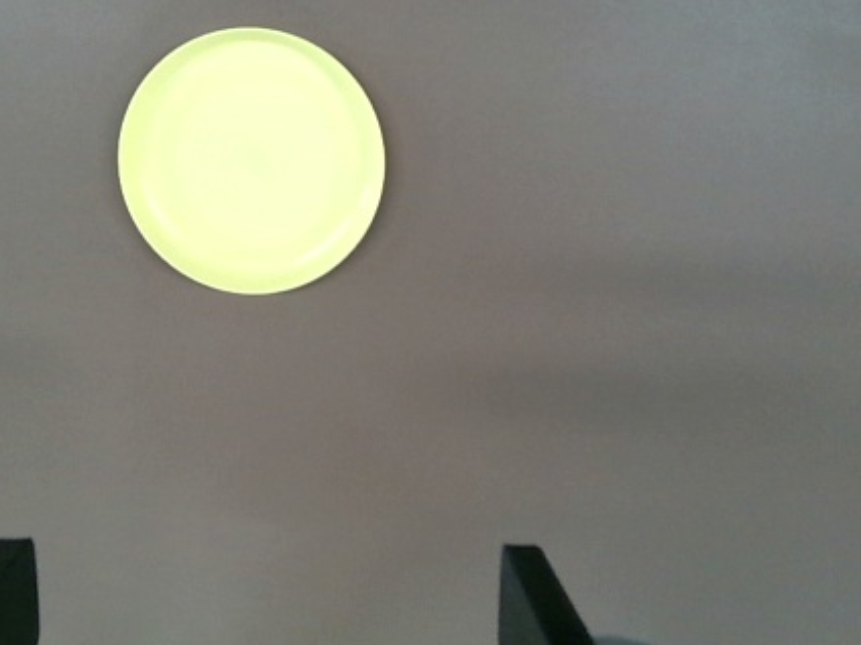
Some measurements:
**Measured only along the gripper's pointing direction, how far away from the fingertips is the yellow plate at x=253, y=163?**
0.409 m or so.

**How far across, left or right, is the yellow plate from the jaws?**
0.039 m left, roughly.

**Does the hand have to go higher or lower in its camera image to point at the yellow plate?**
Shift up.

